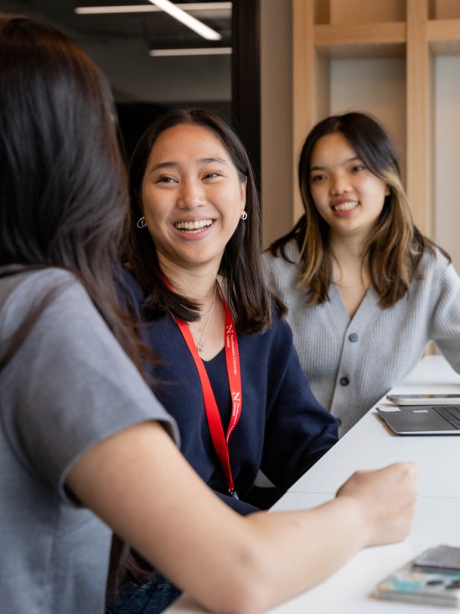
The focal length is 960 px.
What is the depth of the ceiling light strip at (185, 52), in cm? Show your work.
Edge pixels: (148, 53), (231, 50)
Physical size ~ 39.3 cm
Size in pixels = sqrt((231 - 148)**2 + (53 - 50)**2) = 83 px
Depth = focal length * physical size / size in pixels = 960 * 39.3 / 83 = 454.6 cm
